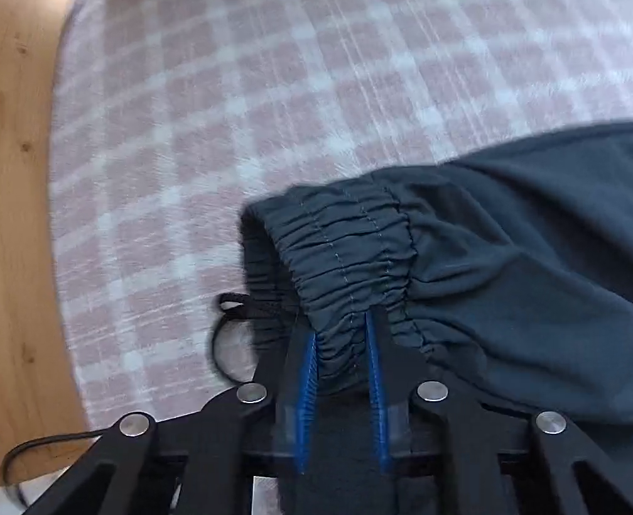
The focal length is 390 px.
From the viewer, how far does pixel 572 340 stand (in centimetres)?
11.9

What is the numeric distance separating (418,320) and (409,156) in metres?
0.08

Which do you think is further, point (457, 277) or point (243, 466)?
point (457, 277)

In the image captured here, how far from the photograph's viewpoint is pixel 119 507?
47 mm

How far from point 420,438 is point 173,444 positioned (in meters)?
0.05

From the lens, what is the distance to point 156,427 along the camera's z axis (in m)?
0.07

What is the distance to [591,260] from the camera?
133mm

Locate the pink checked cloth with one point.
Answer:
(349, 40)

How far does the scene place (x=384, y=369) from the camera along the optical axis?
0.281 ft

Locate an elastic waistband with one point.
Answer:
(342, 254)

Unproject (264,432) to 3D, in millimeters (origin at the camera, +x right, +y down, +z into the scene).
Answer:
(-10, 34, 70)

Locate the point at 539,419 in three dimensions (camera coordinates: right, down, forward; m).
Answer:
(0.043, 0.033, 0.062)

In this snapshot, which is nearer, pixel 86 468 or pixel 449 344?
pixel 86 468

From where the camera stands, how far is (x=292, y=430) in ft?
0.23

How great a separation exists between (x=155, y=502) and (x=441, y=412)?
0.06 m

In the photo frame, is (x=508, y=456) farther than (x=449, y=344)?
No

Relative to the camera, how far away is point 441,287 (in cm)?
12.6

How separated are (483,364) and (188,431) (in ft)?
0.34

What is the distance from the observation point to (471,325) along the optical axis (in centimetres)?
12.8
